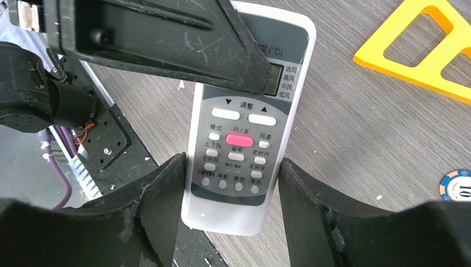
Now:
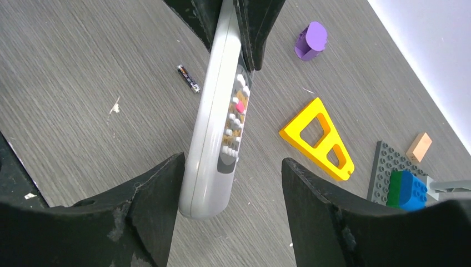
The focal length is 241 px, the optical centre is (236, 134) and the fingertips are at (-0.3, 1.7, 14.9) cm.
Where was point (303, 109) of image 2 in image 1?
[393, 11]
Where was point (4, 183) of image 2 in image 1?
[135, 151]
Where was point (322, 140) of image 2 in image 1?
[433, 49]
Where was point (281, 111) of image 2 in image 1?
[357, 28]
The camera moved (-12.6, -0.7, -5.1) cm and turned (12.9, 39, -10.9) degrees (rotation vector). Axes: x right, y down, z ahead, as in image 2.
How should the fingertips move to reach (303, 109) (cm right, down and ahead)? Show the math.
Match in image 1: (393, 11)
Lens distortion: small
Corrected for the turn = (393, 11) rotated by (-12.9, -39, 10.9) degrees = (218, 99)
Disparity in x = 218 - 303 = -85 px
Pixels from centre = 218 - 236 = -18 px
Depth = (focal length * move right - pixels from centre * move ahead) / disparity = (241 * (-12.6) - (-18) * (-5.1)) / (-85) = (-3036.6 - 91.8) / (-85) = -3128.4 / (-85) = 36.8 cm
Right of the camera = (x - centre x) * depth / focal length = (303 - 236) * 36.8 / 241 = 10.2 cm
Down from the camera = (y - centre y) * depth / focal length = (109 - 134) * 36.8 / 241 = -3.8 cm
From the fingertips = (right, down, depth) - fingertips = (10.2, -3.8, 36.8) - (-0.3, 1.7, 14.9) = (10.5, -5.5, 21.9) cm
Is that point where the fingertips would close? no
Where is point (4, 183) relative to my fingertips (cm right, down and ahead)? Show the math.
Match in image 1: (135, 151)
Lens distortion: small
Corrected for the turn = (135, 151) rotated by (-12.9, -39, 10.9) degrees = (-245, 188)
Disparity in x = -245 - 4 = -249 px
Pixels from centre = -245 - 236 = -481 px
Depth = (focal length * move right - pixels from centre * move ahead) / disparity = (241 * (-12.6) - (-481) * (-5.1)) / (-249) = (-3036.6 - 2453.1) / (-249) = -5489.7 / (-249) = 22.0 cm
Right of the camera ~ -21.4 cm
Down from the camera ~ 4.5 cm
From the fingertips = (right, down, depth) - fingertips = (-21.4, 4.5, 22.0) - (-0.3, 1.7, 14.9) = (-21.1, 2.8, 7.1) cm
Is that point where the fingertips would close? no
